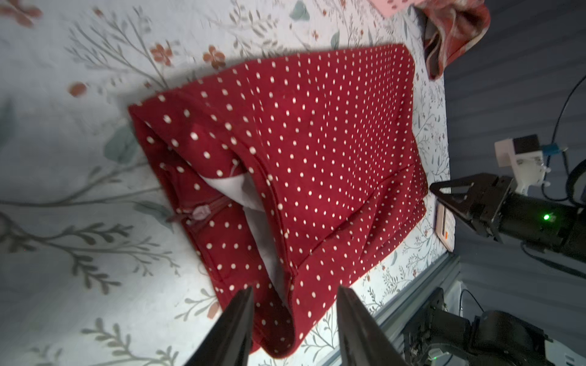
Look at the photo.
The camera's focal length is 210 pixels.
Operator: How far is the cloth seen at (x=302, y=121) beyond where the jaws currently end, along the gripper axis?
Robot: Roughly 14.2 cm
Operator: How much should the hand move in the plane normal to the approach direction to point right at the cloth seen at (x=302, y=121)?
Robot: 1.0 cm to the right, 4.7 cm up
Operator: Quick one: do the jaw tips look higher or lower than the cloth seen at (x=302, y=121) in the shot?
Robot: Lower
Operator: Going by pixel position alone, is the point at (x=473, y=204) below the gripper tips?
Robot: No
